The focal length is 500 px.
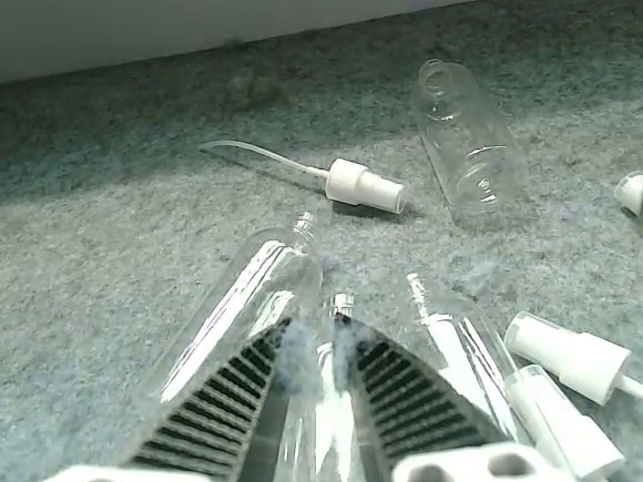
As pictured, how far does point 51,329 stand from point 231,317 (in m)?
0.117

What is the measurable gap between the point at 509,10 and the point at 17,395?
42.6 cm

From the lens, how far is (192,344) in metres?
0.187

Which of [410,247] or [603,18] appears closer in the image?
[410,247]

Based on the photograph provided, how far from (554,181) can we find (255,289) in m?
0.179

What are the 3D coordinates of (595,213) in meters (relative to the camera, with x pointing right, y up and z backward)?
(0.141, 0.014, -0.255)

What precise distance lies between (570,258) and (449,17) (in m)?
0.259

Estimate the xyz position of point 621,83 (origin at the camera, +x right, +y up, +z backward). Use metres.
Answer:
(0.196, 0.103, -0.326)

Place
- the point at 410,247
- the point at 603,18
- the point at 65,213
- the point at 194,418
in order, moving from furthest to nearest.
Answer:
the point at 603,18 → the point at 65,213 → the point at 410,247 → the point at 194,418

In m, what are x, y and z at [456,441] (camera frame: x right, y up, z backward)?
(0.024, -0.035, -0.087)

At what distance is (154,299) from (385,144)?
0.166 meters

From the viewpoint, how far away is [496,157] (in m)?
0.293

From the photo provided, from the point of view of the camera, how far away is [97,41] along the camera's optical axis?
0.419 m

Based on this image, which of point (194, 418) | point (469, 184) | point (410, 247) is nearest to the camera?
point (194, 418)

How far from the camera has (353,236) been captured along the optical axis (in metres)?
0.267

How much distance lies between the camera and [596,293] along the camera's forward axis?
22.5 centimetres

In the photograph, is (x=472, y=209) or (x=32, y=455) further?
(x=472, y=209)

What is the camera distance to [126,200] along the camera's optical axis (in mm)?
313

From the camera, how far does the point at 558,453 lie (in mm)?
165

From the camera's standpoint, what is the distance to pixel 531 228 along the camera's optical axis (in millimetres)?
254

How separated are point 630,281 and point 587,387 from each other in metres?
0.071

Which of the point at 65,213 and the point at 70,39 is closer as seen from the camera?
the point at 65,213

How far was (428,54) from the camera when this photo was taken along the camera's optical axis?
37.9 cm
